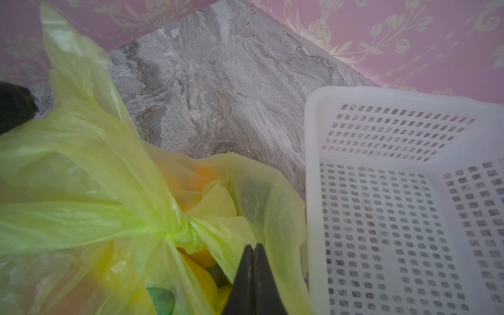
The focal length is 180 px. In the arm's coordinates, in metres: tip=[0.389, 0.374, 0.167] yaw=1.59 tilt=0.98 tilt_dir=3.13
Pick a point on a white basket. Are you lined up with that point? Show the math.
White basket: at (405, 153)
Spot straight below the gripper: (246, 257)
Gap right in the picture: about 0.237 m
Gap up in the picture: about 0.128 m
Picture right, in the arm's axes = (cos(yaw), sin(yaw)) = (cos(1.59), sin(1.59)) = (-0.019, 1.000)
Picture up, in the arm's axes = (-sin(yaw), cos(yaw)) = (-1.000, -0.019)
Move = gap right * picture right + gap up * picture up = 0.237 * (-0.019, 1.000) + 0.128 * (-1.000, -0.019) = (-0.133, 0.235) m
Target = tip + move = (0.389, 0.374) + (-0.133, 0.235) = (0.256, 0.609) m
Distance to move = sqrt((-0.133)^2 + 0.235^2) = 0.270 m
Lined up (within 0.02 m)? 0.270 >= 0.02, so no
